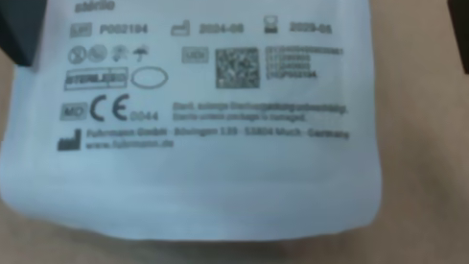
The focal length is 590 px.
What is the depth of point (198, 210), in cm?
10.8
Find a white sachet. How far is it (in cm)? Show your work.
Pixel: (192, 39)
Edges: (38, 55), (371, 33)
Apparent span = √((371 - 38)² + (55 - 33)²) = 334 px
Actual span ≈ 6.8 cm
Depth = focal length · actual span / apparent span = 590 · 6.8 / 334 = 12.0 cm
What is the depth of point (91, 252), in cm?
12.8
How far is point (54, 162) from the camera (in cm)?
11.1
